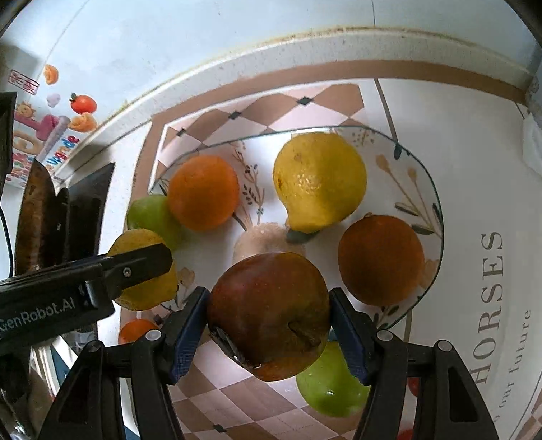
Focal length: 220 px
The dark red-brown apple at pixel 269,312 and the green apple at pixel 329,381 sit about 7 cm from each other.
Along the camera's viewing axis, the point at 202,162 is 16 cm out.
The depth of the dark red-brown apple at pixel 269,312 is 8 cm.
The scene depth at the green apple at pixel 329,381 is 10 cm.
The distance between the lens and the point at 215,370 is 18 cm.
In camera coordinates, the point at 120,107 has a depth of 28 cm.
